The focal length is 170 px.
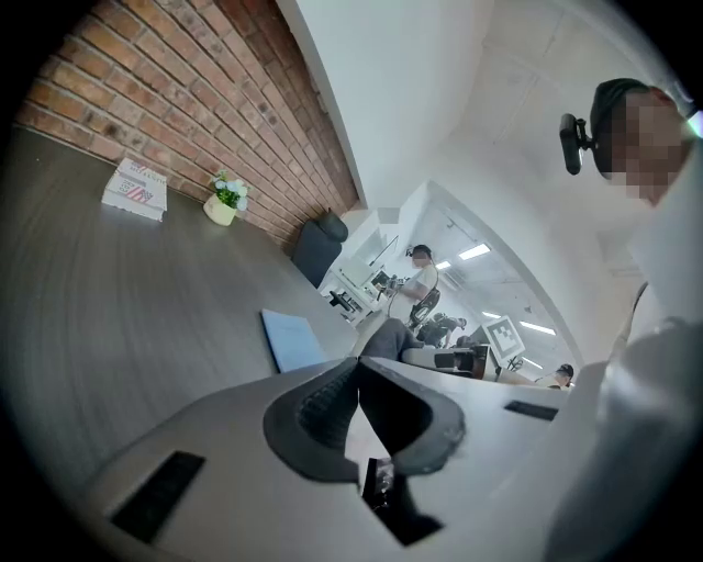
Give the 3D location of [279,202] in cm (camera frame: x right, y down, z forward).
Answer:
(-42.2, -43.0, 84.7)

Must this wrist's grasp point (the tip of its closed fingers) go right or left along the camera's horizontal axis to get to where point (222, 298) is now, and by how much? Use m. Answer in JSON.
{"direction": "left", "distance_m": 0.294}

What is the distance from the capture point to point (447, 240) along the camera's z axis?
383.9 centimetres

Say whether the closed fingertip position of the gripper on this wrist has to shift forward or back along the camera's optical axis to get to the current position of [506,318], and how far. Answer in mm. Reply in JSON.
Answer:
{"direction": "forward", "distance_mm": 95}

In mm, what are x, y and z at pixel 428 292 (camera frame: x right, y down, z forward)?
(753, 146, 1581)

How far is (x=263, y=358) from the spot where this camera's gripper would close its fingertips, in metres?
0.265

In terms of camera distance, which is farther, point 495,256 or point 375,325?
point 495,256

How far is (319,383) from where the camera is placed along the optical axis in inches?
2.82

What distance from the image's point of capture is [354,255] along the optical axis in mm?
1809

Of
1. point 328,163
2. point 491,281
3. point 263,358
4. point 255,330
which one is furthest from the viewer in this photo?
point 491,281

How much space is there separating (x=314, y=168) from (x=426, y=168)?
1.229m

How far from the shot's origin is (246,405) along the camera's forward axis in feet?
0.157

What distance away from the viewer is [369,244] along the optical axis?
2.377 metres

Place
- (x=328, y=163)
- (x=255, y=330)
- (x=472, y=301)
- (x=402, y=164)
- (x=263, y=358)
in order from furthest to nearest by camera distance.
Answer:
(x=472, y=301)
(x=402, y=164)
(x=328, y=163)
(x=255, y=330)
(x=263, y=358)

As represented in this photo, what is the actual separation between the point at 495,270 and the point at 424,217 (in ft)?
7.053

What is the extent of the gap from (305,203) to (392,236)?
6.894 ft

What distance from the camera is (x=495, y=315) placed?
13.399 ft

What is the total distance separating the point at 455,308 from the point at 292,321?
5.661m

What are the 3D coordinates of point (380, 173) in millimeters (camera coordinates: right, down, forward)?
(204, -801, 1142)

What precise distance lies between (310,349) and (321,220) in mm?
950

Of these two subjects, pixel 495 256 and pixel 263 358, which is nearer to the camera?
pixel 263 358

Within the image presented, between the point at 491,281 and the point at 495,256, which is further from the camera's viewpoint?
the point at 491,281

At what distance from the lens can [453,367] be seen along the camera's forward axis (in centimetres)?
19.1

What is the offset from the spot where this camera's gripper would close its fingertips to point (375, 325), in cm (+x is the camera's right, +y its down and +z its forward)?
(21.1, 44.0, 156.6)

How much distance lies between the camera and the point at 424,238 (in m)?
4.643

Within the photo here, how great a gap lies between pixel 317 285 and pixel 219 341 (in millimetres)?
1214

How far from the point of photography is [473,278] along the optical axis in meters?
4.205
